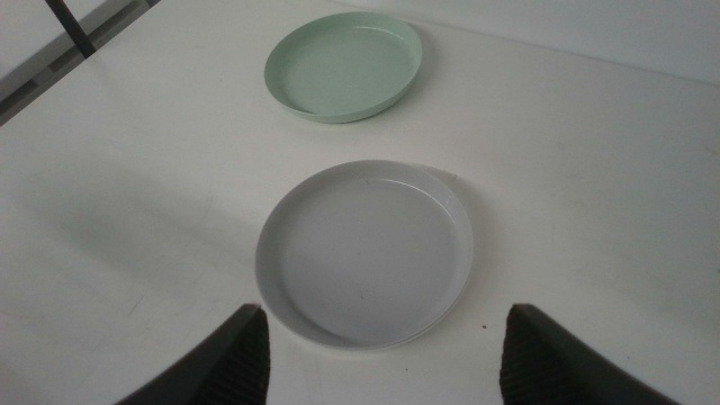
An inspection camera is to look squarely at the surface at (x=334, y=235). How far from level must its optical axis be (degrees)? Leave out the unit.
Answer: 88
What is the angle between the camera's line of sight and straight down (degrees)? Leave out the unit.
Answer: 39
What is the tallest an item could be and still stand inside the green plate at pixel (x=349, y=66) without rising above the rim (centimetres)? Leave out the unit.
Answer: 2
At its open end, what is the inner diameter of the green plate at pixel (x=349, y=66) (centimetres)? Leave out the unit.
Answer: 19
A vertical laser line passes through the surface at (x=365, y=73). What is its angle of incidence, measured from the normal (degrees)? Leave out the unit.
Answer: 1
